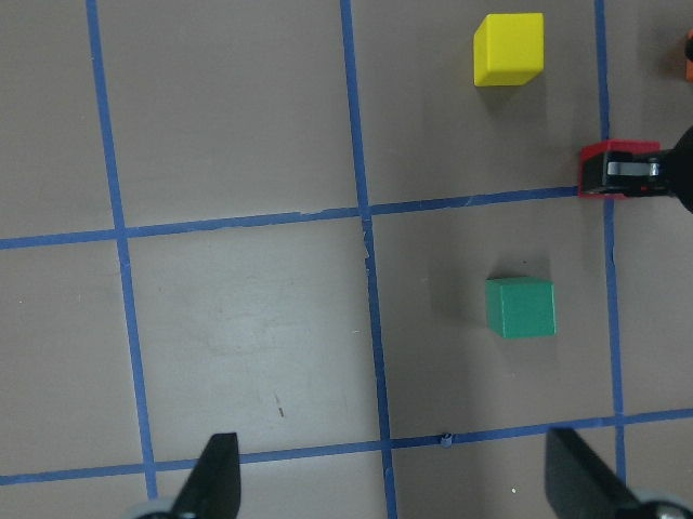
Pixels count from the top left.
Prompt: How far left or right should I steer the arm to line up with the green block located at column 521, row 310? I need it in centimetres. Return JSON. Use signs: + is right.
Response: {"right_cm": 13.9}

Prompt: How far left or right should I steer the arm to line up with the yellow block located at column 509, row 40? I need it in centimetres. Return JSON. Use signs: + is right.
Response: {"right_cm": 12.3}

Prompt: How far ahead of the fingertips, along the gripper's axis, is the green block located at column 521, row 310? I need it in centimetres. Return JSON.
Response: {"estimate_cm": 29.1}

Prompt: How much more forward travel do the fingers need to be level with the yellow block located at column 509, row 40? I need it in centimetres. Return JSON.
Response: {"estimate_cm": 29.8}

